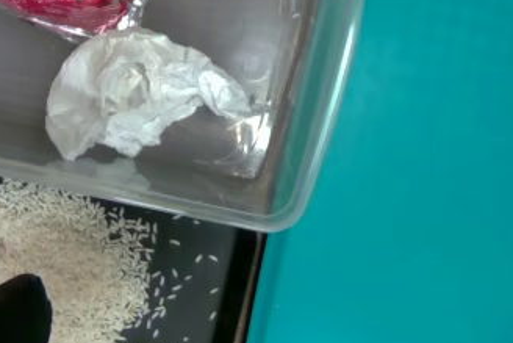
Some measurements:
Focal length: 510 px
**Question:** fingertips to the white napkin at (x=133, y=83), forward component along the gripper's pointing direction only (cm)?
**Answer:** 23.1

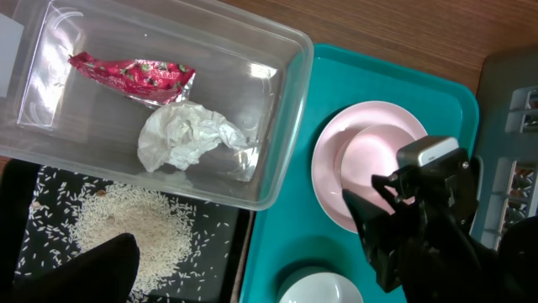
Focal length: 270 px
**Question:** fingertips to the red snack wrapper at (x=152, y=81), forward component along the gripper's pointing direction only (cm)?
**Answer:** 25.9

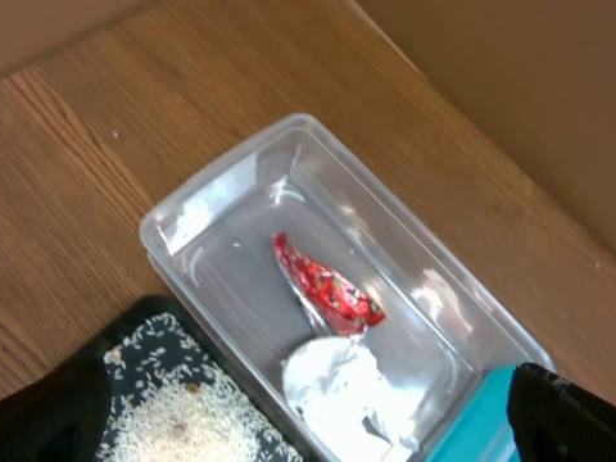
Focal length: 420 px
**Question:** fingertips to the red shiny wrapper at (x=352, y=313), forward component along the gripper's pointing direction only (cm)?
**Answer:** 25.5

